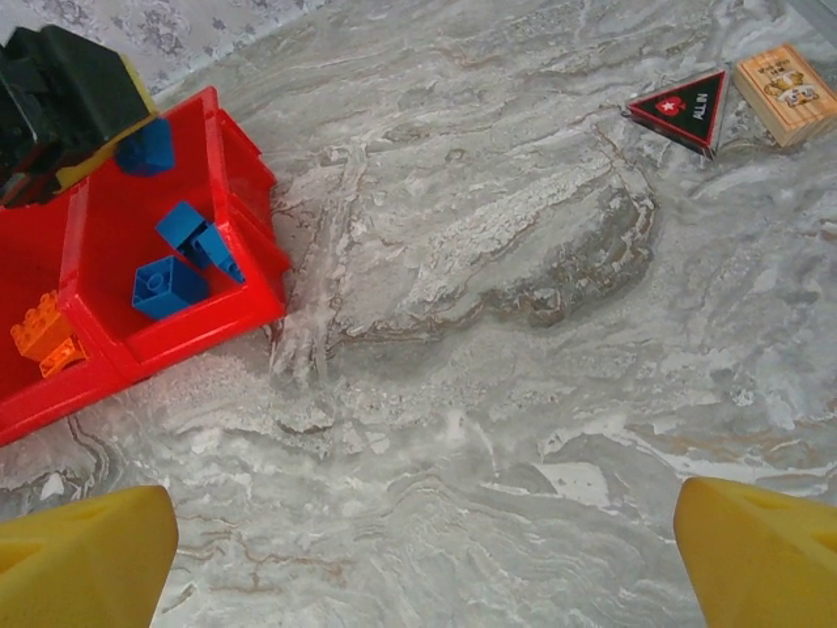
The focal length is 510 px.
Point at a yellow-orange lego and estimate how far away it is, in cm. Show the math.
Location: (45, 327)
Opposite edges: (28, 311), (58, 344)
Size in pixels = sqrt((58 - 28)^2 + (344 - 311)^2) = 45 px
Real size ≈ 3.5 cm
Depth = focal length * real size / size in pixels = 510 * 3.5 / 45 = 39.7 cm
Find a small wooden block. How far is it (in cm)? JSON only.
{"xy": [794, 104], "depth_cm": 28.0}
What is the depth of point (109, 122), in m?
0.26
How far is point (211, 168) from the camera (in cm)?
32.7
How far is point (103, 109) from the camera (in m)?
0.26
